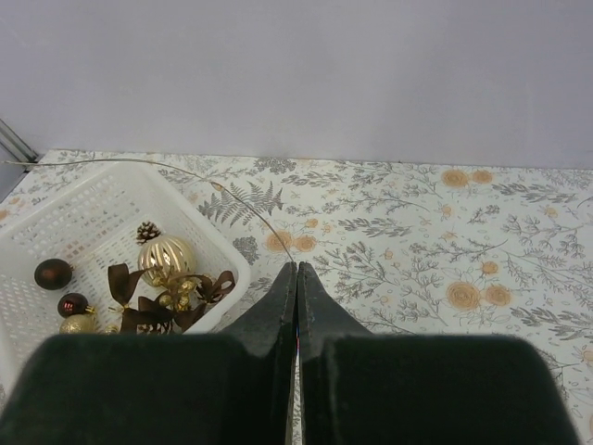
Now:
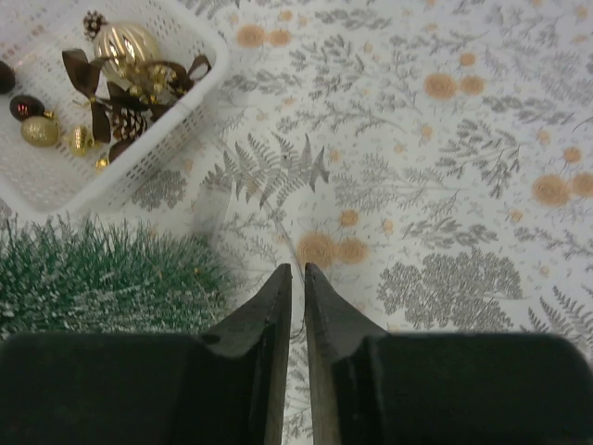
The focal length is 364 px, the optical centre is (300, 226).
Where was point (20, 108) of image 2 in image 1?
[67, 305]
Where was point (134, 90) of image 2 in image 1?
[163, 299]
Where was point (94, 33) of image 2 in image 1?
[144, 240]
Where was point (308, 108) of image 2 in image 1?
hidden
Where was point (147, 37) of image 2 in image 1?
[185, 248]
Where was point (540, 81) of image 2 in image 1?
[573, 290]
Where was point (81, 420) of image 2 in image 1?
on the gripper
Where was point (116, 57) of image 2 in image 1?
[154, 267]
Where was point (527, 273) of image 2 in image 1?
out of view
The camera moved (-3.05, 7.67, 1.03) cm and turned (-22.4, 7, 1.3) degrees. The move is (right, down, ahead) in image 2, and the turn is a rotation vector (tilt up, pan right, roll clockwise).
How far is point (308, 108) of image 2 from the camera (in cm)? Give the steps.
Same point in image 1: hidden, so can't triangulate
Depth by eye ≈ 46.5 cm
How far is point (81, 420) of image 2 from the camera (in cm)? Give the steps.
Same point in image 1: it moves with the camera, so can't triangulate
Depth by eye ≈ 3.0 cm
